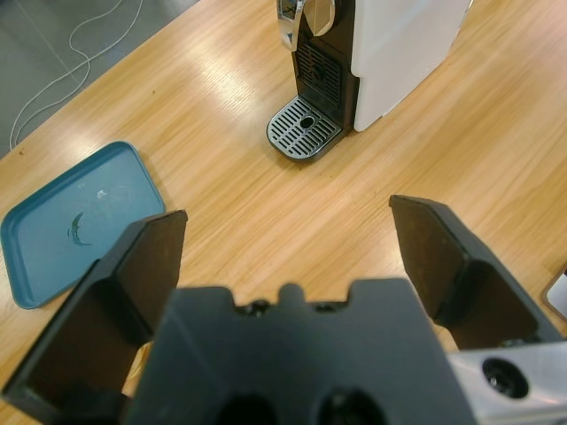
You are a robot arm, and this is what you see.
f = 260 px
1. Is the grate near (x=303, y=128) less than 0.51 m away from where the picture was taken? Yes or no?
yes
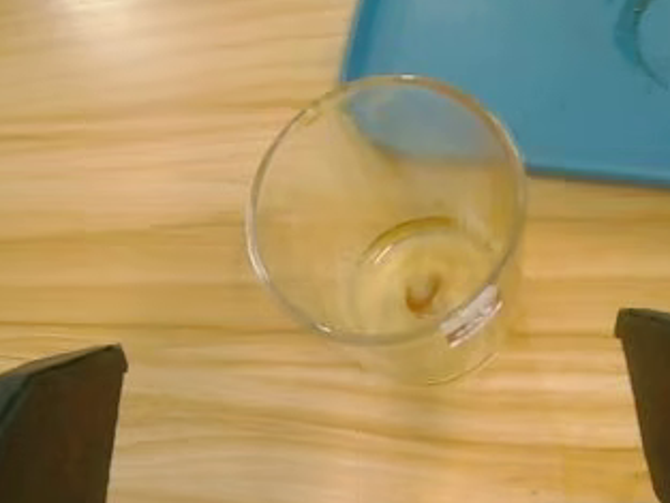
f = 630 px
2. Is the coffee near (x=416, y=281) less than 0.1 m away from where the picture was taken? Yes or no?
no
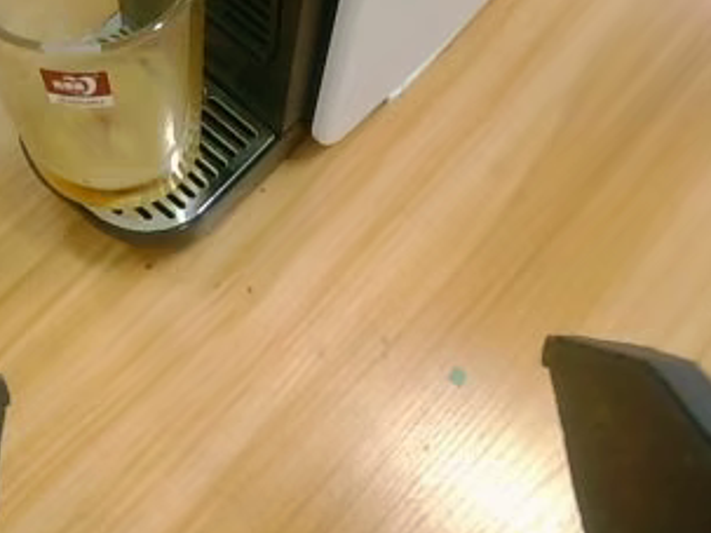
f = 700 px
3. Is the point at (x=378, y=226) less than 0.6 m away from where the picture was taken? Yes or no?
yes
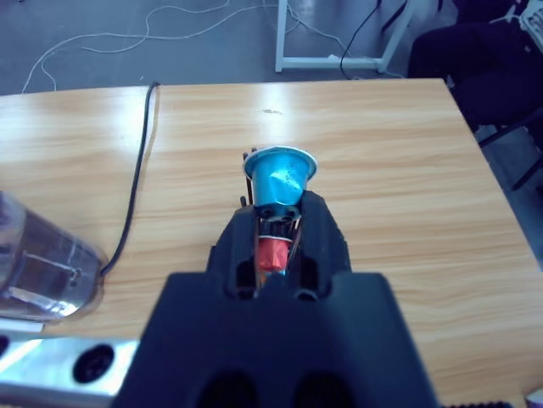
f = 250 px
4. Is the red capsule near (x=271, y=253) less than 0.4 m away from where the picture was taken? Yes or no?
yes
